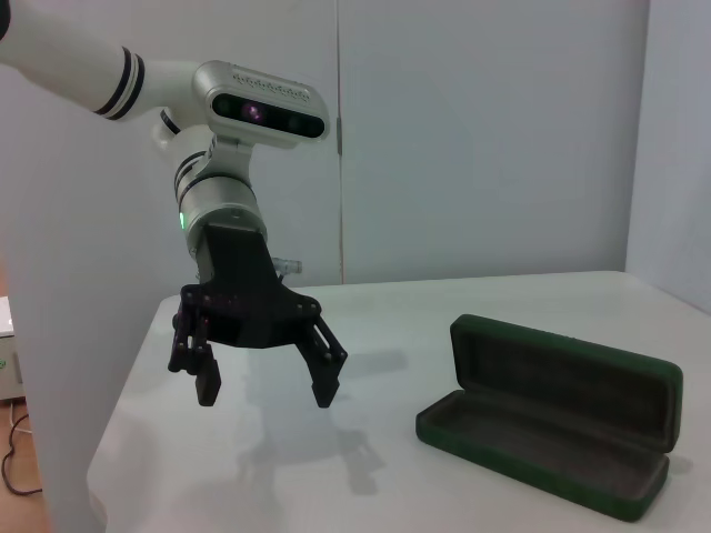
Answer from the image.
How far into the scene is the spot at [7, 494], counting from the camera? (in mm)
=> 1473 millimeters.
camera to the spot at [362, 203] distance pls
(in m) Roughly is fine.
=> 0.84 meters.
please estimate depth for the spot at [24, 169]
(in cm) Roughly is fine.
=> 74 centimeters.
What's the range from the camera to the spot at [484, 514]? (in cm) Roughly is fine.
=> 43 centimeters.
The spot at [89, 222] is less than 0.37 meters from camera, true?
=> Nope.
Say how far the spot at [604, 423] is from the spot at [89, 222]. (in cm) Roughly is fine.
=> 59 centimeters.
